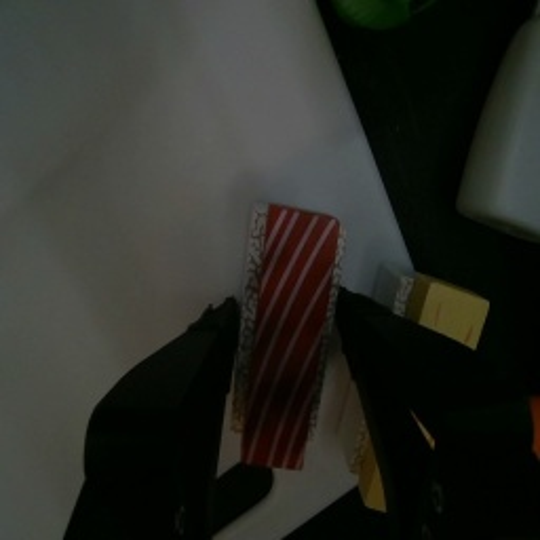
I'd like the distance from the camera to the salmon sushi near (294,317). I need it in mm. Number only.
129
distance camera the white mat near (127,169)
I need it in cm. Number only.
14.0
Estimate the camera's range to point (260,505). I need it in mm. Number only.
172
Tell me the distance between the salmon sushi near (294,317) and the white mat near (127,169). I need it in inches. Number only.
3.3
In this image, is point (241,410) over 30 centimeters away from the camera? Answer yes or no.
No
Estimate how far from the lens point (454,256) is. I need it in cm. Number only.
15.4
